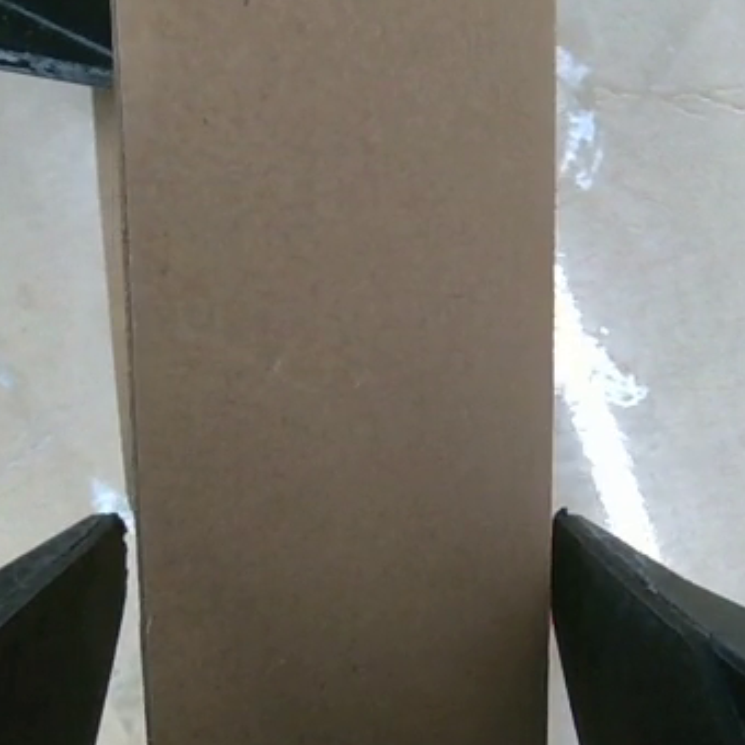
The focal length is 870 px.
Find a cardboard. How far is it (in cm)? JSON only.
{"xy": [336, 62], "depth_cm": 10.9}
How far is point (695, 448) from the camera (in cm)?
29.3
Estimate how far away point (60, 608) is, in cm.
11.3
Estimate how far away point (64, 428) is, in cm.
32.3
